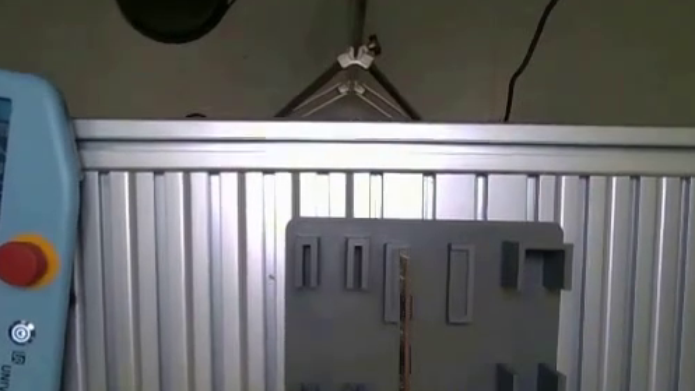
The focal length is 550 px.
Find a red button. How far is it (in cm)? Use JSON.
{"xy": [21, 263], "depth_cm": 35.0}
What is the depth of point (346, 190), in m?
0.408
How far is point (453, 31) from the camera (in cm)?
120.7
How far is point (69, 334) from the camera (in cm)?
40.6
